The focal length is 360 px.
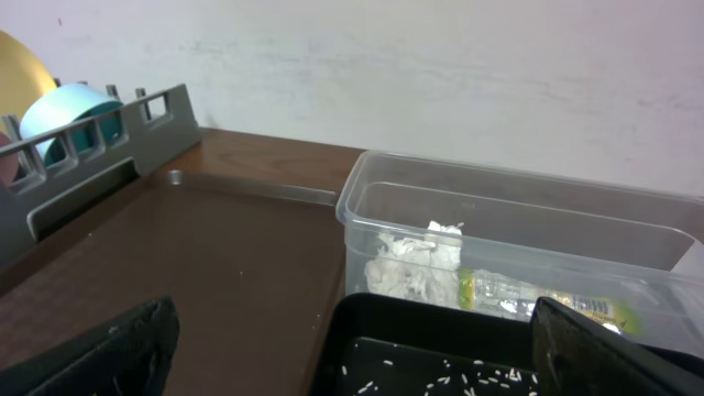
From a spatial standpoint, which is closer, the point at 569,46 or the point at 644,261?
the point at 644,261

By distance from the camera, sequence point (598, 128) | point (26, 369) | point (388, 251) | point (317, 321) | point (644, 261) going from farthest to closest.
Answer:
point (598, 128)
point (644, 261)
point (317, 321)
point (388, 251)
point (26, 369)

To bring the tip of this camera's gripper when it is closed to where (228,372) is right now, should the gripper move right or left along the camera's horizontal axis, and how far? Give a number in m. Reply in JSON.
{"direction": "left", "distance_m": 0.086}

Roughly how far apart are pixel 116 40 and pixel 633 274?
31.60 inches

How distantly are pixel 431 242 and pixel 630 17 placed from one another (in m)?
0.44

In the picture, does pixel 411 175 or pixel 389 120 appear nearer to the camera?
pixel 411 175

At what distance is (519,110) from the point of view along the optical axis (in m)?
0.54

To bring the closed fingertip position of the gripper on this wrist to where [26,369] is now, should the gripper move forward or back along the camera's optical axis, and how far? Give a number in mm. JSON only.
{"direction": "back", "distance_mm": 37}

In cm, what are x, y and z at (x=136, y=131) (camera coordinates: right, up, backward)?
(-28.4, 8.7, -47.6)

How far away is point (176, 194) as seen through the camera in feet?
1.50

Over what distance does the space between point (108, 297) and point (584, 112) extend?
63.1 cm

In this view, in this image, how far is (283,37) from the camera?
56.6 cm

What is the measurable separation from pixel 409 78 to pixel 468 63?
8.7 centimetres

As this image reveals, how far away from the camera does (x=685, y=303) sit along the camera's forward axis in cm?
25.4

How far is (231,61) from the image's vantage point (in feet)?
1.98

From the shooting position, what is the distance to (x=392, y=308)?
276 millimetres

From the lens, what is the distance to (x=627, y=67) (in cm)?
48.2

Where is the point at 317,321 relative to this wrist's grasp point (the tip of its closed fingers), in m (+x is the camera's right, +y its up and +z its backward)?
(-0.026, -0.069, -0.201)

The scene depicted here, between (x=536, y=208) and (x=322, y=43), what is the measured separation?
1.292ft

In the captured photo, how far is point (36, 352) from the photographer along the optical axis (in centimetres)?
25.9

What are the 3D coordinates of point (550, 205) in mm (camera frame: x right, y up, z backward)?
(200, -9, -353)

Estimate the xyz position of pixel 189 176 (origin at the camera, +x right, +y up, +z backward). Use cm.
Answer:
(-21.7, 2.7, -48.6)

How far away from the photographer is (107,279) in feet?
1.06

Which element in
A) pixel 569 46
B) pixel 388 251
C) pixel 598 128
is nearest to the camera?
pixel 388 251

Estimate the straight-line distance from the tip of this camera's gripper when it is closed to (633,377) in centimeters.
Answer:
6.0

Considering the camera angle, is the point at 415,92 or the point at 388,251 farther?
the point at 415,92
